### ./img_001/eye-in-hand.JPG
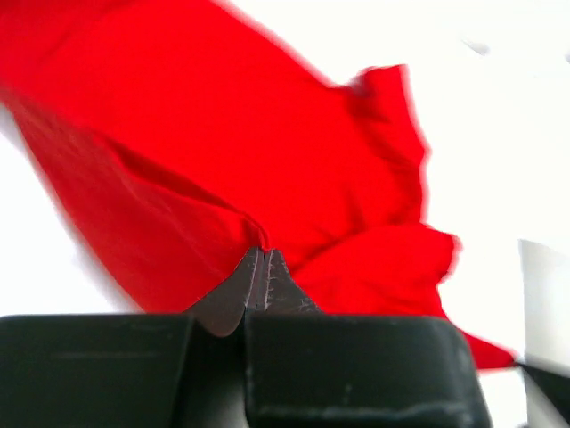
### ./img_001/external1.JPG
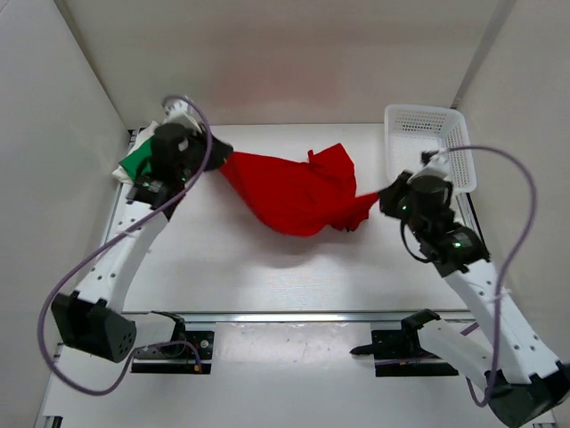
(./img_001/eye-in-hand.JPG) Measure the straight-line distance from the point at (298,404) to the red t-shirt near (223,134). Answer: Approx. 34.7 cm
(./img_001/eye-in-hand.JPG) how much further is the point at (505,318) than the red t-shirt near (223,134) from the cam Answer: Approx. 28.1 cm
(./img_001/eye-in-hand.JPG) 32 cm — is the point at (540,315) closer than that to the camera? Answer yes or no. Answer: No
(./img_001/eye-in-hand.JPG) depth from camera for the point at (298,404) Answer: Approx. 2.9 cm
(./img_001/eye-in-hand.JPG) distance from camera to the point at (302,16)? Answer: Approx. 42.8 cm
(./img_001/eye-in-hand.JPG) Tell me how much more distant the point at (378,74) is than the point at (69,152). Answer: Approx. 19.5 cm
